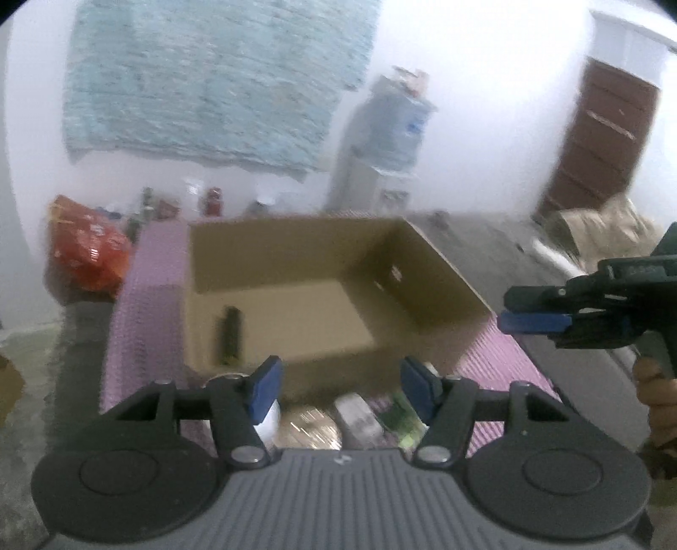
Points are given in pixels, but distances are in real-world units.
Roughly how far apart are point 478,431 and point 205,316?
1.235 feet

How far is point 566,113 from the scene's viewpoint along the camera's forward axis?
6.568 feet

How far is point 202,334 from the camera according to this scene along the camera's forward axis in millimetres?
351

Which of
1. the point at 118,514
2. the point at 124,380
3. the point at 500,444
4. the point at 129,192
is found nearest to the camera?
the point at 118,514

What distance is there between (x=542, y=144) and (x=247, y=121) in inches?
93.40

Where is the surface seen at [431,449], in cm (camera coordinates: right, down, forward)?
(2.0, 3.6, 6.2)

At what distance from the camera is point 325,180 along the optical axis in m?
1.65

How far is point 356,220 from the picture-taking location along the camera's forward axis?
45.6 cm

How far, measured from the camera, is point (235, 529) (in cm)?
3.8

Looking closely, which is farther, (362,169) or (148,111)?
(362,169)

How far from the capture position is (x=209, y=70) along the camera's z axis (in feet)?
3.38

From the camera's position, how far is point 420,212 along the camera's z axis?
2.03 m

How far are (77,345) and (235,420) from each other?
1084 mm

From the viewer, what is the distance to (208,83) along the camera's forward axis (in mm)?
1069

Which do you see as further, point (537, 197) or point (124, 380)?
point (537, 197)

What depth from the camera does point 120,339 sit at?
312 mm

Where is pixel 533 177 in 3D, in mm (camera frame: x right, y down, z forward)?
(1721, -992, 2323)

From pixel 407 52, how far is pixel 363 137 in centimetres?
55.6

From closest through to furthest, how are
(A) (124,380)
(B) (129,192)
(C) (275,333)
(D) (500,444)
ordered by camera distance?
(D) (500,444)
(A) (124,380)
(C) (275,333)
(B) (129,192)

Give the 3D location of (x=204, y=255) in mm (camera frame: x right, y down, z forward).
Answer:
(-180, -43, 391)

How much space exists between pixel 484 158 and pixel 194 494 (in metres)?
2.38

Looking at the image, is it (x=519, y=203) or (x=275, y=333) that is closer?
(x=275, y=333)

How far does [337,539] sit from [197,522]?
0.077 ft
